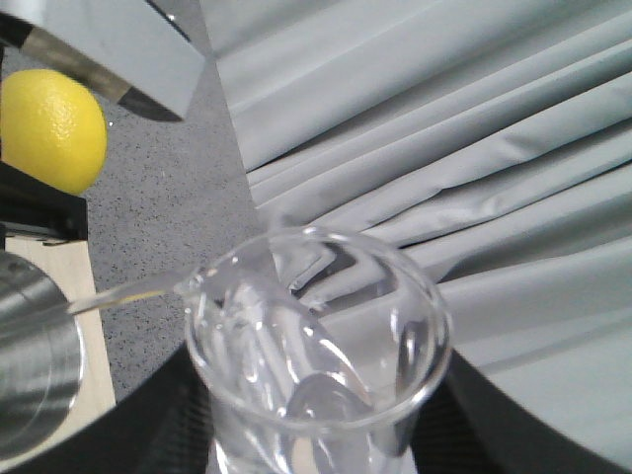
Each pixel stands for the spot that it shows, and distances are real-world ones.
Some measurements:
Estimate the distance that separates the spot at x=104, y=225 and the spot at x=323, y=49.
17.3 inches

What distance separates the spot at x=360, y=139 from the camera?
25.3 inches

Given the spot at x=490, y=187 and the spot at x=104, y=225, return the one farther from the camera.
the spot at x=490, y=187

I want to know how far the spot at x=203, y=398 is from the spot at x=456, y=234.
20.5 inches

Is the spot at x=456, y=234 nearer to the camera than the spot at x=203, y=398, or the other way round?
the spot at x=203, y=398

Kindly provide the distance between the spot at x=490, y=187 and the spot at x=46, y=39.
21.6 inches

